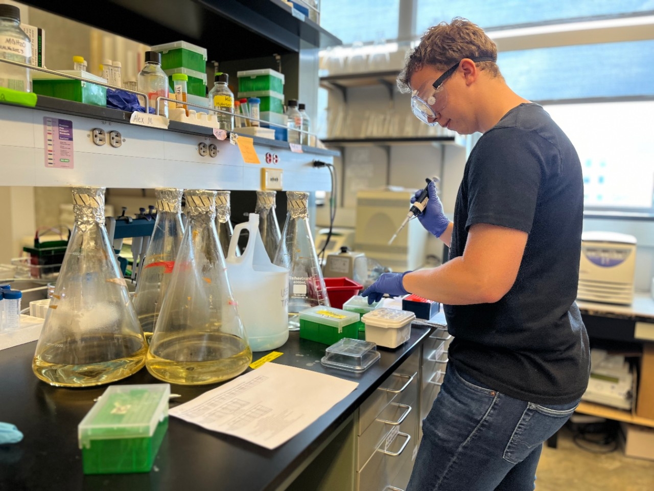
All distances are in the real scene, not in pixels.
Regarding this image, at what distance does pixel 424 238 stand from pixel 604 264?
1.09 meters

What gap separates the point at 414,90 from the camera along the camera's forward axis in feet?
3.81

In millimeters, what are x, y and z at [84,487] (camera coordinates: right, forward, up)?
(-307, 577, -306)

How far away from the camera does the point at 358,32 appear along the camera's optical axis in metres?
3.43

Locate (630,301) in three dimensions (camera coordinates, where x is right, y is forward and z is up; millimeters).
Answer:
(1557, 2336, -287)

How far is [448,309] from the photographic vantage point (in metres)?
1.03

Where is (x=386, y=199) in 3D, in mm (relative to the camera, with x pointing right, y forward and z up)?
(372, 2869, 288)

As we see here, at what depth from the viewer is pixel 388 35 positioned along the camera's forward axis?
3330 mm

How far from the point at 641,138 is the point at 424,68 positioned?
2.46 metres

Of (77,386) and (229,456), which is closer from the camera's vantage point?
(229,456)

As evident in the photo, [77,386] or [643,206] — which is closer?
[77,386]

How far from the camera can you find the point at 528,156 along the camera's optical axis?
0.85 m

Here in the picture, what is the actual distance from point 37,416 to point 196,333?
0.97 ft

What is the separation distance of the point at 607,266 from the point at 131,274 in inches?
89.0

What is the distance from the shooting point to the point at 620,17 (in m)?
2.69

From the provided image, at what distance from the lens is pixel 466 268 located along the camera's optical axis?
871 mm

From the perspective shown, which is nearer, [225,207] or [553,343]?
[553,343]

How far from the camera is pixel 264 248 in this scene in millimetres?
1155

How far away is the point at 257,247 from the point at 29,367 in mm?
531

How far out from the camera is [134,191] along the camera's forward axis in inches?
149

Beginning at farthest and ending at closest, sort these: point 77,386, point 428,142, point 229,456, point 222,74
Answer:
point 428,142, point 222,74, point 77,386, point 229,456

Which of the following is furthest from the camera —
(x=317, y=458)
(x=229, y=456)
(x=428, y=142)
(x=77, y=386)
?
(x=428, y=142)

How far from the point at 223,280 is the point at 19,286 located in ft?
3.33
